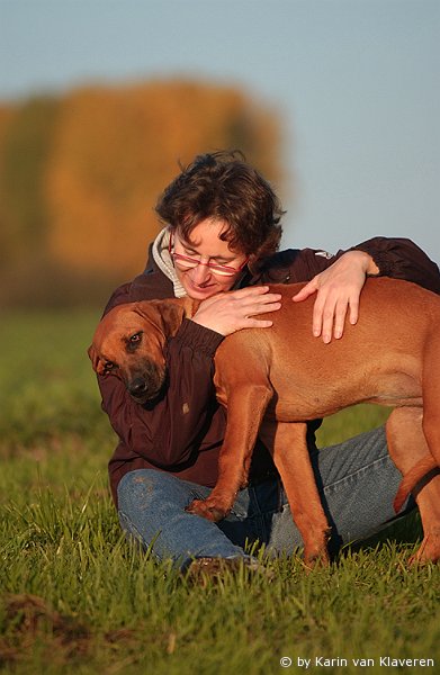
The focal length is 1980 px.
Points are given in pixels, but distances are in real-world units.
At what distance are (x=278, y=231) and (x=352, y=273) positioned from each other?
73cm

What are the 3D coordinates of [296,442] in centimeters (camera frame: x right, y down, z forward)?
(39, 53, 1000)

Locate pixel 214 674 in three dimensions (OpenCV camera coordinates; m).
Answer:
(-0.02, 1.08, 6.35)

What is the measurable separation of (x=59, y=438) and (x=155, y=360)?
10817mm

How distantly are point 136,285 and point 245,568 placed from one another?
125 inches

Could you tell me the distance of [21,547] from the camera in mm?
9547

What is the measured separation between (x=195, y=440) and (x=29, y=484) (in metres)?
5.32

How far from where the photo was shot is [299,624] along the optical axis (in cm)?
711

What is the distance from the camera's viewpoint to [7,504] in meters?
12.0

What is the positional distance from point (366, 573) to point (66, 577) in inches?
58.6

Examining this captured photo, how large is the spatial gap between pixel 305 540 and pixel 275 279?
71.7 inches

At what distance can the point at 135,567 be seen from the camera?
27.7 feet

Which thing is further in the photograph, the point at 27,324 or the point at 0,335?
the point at 27,324

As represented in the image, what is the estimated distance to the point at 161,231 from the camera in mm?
10508

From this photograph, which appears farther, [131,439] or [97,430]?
[97,430]

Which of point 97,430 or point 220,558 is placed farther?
point 97,430

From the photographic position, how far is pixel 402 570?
889 cm

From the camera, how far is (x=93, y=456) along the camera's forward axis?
55.8 ft

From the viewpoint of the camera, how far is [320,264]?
36.0 ft

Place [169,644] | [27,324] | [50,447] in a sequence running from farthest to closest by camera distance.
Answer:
1. [27,324]
2. [50,447]
3. [169,644]

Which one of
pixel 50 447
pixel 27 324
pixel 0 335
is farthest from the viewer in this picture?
pixel 27 324

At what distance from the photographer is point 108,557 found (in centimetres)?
871

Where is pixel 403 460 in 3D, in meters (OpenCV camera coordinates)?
(0.91, 0.61, 9.82)
